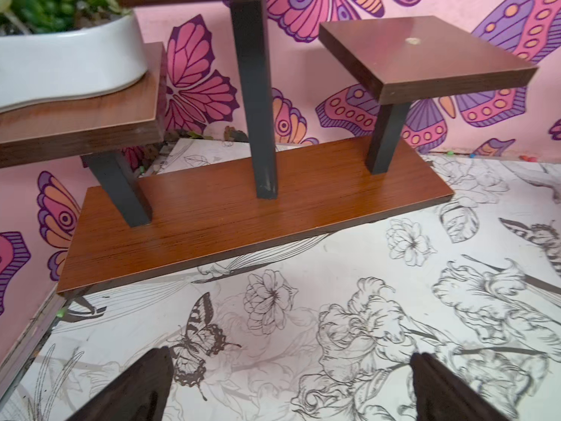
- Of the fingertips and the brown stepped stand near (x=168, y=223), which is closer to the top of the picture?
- the brown stepped stand near (x=168, y=223)
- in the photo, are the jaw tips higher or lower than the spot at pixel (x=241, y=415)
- higher
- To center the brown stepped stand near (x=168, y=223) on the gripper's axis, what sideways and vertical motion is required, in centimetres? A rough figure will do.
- left 15 centimeters, down 5 centimeters
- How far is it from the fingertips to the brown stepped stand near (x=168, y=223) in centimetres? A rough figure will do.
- 26 centimeters
